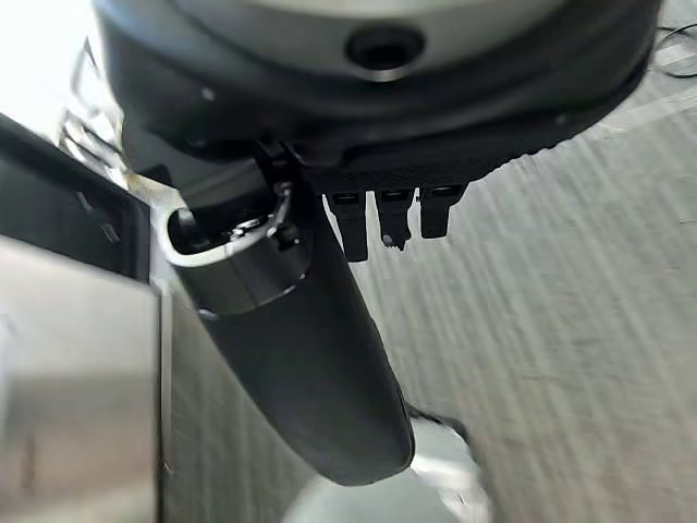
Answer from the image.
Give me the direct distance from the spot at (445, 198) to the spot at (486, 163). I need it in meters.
roughly 0.051 m
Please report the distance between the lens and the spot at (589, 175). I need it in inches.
roughly 24.1 in
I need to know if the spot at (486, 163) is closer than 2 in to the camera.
nope
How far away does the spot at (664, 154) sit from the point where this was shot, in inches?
roughly 23.1 in
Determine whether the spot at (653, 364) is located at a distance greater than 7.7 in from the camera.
yep
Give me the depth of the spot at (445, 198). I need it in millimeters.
roughly 125 mm
